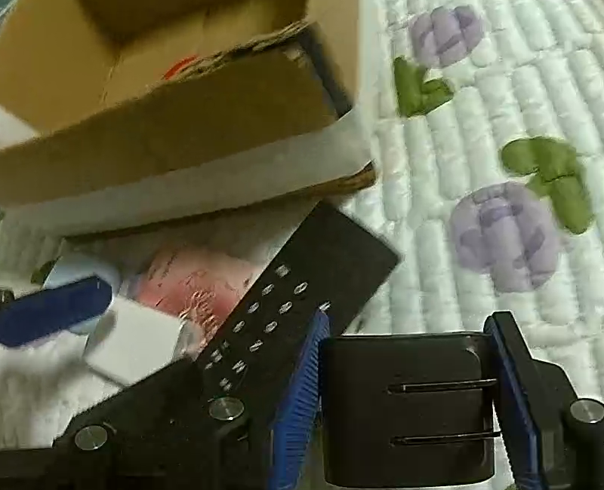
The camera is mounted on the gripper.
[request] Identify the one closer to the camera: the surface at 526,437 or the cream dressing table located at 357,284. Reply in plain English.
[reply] I can't spot any cream dressing table.
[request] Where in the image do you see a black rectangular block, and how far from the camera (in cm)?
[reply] 408,409, 10.1 cm
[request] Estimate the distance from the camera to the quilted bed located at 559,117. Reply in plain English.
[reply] 17.4 cm from the camera.
